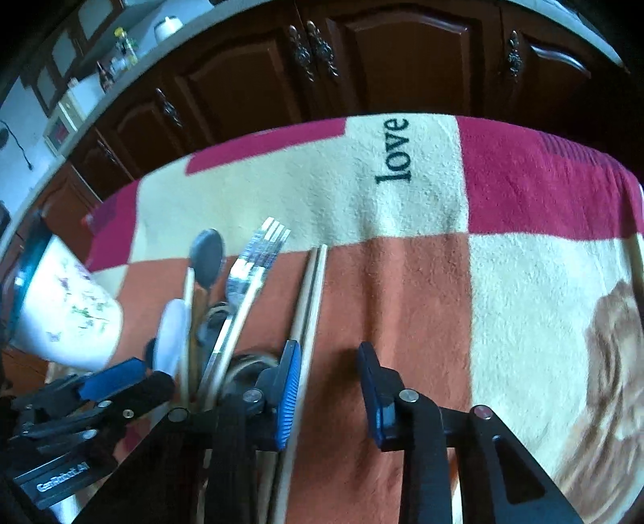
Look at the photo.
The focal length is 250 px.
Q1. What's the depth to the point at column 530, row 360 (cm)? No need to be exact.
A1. ~10 centimeters

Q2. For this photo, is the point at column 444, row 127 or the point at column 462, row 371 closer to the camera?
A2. the point at column 462, row 371

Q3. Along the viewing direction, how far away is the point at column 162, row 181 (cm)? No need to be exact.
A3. ~21 centimeters

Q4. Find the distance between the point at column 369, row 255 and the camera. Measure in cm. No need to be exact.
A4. ~15 centimeters

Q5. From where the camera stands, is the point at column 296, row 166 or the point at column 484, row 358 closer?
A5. the point at column 484, row 358

